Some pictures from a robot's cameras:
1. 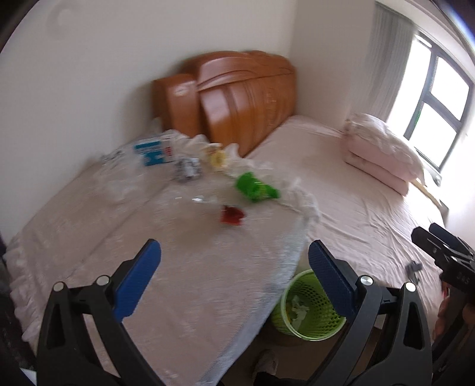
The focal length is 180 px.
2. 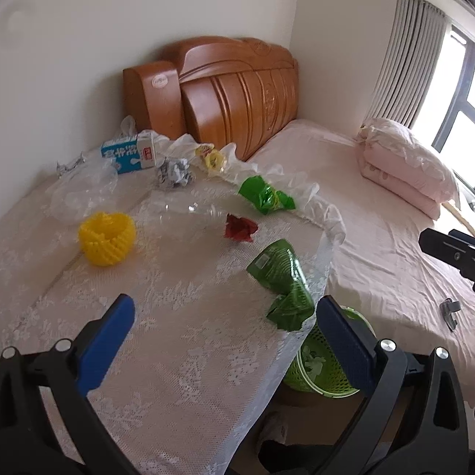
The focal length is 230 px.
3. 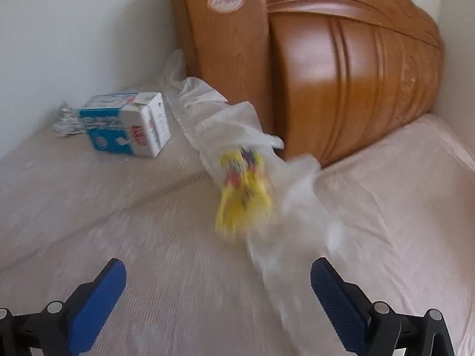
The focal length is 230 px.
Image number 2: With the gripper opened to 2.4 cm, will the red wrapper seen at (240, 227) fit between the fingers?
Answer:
Nope.
